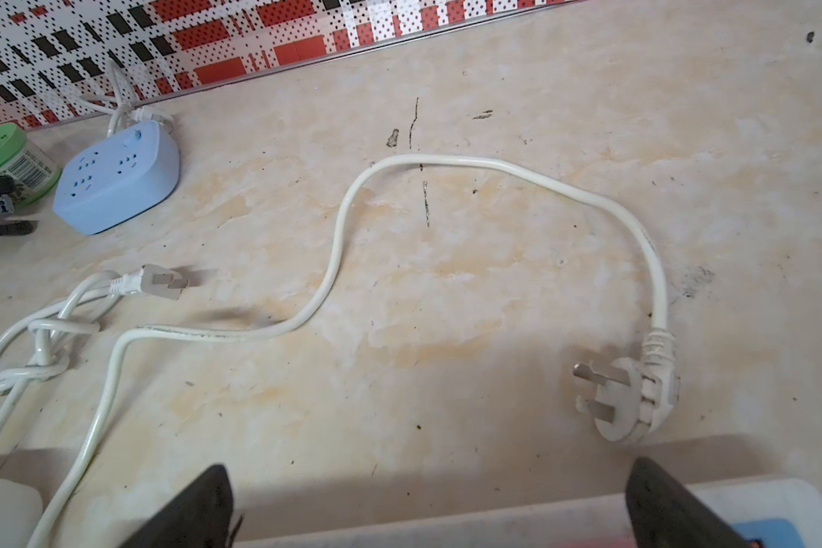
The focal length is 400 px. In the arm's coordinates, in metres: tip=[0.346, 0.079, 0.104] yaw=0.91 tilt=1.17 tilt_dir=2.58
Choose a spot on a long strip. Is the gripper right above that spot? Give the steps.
Long strip: at (463, 529)
Spot straight below the gripper: (460, 531)
Gap right in the image ≈ 0.001 m
Gap up in the image ≈ 0.001 m
Image right, in the arm's axes = (cos(yaw), sin(yaw)) = (cos(0.91), sin(0.91)) = (0.614, 0.790)
Image up, in the arm's axes = (-sin(yaw), cos(yaw)) = (-0.790, 0.614)
Move = gap right × image right + gap up × image up = 0.001 × (0.614, 0.790) + 0.001 × (-0.790, 0.614) = (0.000, 0.001) m
Goal = tip + move = (0.346, 0.079) + (0.000, 0.001) = (0.346, 0.080) m
Length of the move = √(0.000² + 0.001²) = 0.001 m
Lined up (within 0.02 m)? 0.001 < 0.02, so yes
